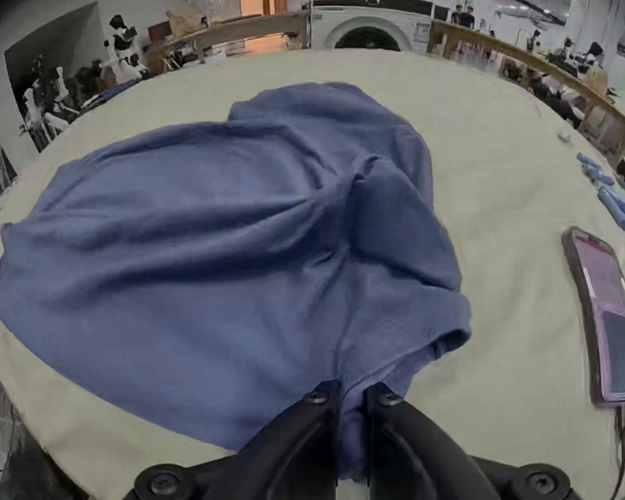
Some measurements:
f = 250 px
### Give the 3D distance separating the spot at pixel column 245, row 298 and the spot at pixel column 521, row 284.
Roughly 6.9 in.

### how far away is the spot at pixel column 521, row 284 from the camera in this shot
Roughly 5.1 in.

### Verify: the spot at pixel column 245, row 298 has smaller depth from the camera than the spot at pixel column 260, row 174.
Yes.

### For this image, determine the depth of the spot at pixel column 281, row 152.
Roughly 6.4 in.

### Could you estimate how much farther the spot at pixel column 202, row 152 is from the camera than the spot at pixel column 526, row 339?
Roughly 2.7 in.

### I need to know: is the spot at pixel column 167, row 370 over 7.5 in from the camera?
No.

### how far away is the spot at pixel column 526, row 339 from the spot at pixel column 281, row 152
Roughly 7.8 in.

